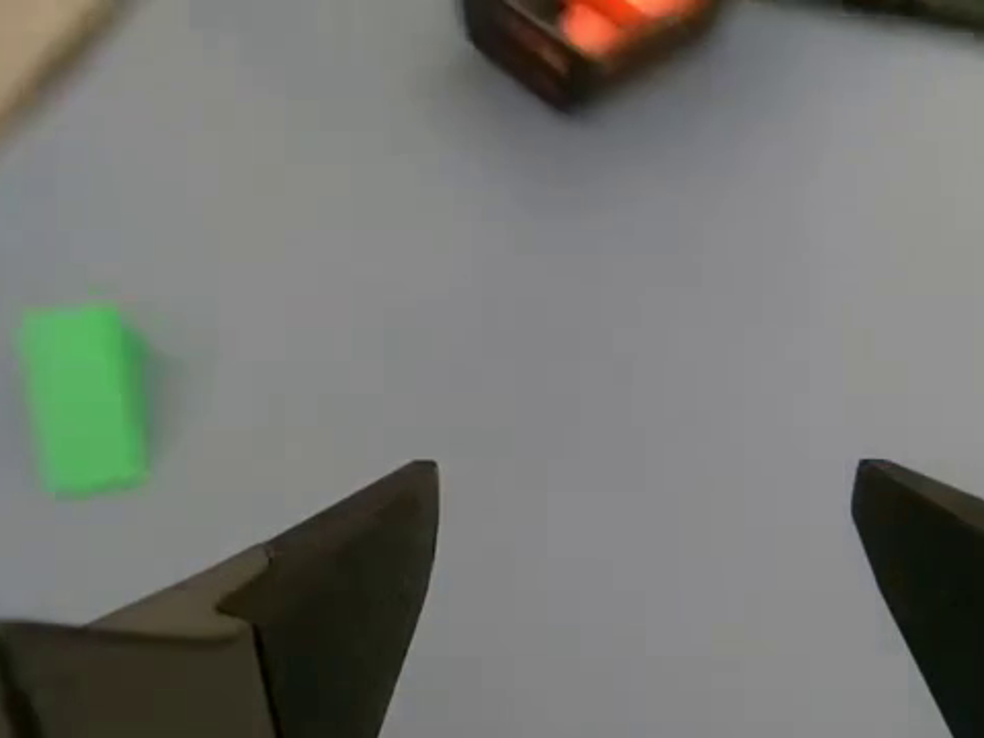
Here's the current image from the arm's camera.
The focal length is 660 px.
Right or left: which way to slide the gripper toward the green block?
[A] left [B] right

[A]

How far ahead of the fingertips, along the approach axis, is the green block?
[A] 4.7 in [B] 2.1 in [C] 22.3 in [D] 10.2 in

[A]

